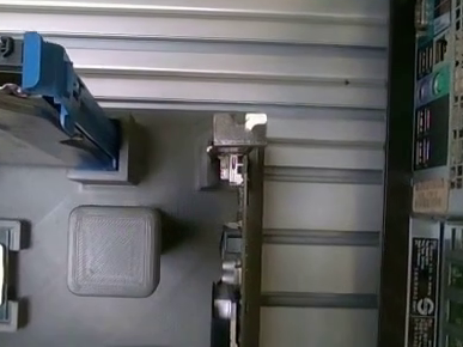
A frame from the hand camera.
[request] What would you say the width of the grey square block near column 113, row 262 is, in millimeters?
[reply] Around 28 mm
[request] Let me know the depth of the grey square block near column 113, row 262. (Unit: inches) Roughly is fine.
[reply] Around 6 in
